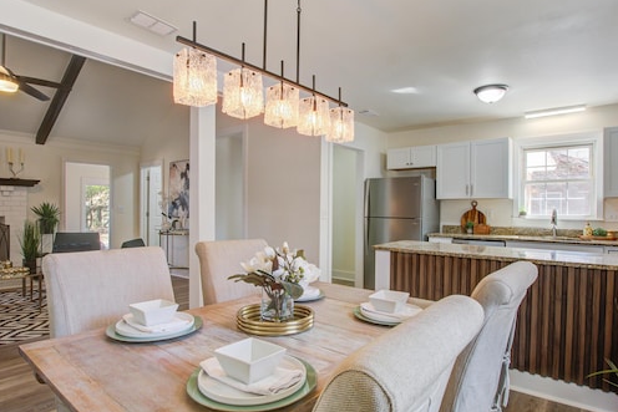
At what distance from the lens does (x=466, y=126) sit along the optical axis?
4990 millimetres

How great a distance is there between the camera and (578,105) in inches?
158

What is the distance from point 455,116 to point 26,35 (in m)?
4.28

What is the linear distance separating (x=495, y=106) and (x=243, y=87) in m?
3.47

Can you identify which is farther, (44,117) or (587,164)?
(44,117)

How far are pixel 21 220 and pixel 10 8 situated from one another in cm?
476

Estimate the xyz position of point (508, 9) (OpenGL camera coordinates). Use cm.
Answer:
(120, 118, -219)

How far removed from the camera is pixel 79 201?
841 cm

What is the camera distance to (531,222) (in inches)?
178

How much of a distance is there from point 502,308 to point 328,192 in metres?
3.55

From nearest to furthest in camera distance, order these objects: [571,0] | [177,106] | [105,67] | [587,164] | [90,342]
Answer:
[90,342], [571,0], [587,164], [105,67], [177,106]

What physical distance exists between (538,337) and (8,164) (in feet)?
23.8

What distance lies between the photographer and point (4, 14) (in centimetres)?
217

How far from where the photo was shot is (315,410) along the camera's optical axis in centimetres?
48

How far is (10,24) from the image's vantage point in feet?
7.22

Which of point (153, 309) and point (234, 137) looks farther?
point (234, 137)

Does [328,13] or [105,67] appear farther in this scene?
[105,67]

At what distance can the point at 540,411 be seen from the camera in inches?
83.7

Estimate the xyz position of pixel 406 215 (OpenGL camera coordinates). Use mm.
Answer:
(1277, -133, -4770)

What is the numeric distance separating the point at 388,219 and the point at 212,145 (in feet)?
8.50

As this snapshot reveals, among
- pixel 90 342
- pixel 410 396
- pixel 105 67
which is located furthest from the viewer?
pixel 105 67

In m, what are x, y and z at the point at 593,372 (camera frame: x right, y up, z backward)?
(1.69, -0.99, -2.13)

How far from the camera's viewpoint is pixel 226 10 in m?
2.29
